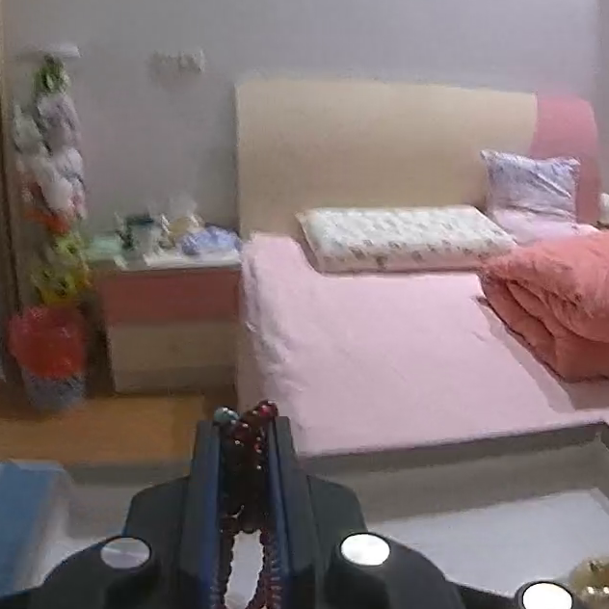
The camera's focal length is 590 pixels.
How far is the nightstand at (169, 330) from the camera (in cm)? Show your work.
Actual size ≈ 45.2 cm
Opposite edges: (167, 254), (171, 389)
Apparent size = √((171 − 167)² + (389 − 254)²) = 135 px
Distance = focal length × actual size ÷ apparent size = 590 × 45.2 ÷ 135 = 197.5 cm
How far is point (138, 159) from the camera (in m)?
2.078
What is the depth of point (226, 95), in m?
2.033
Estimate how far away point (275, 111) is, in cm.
199.9
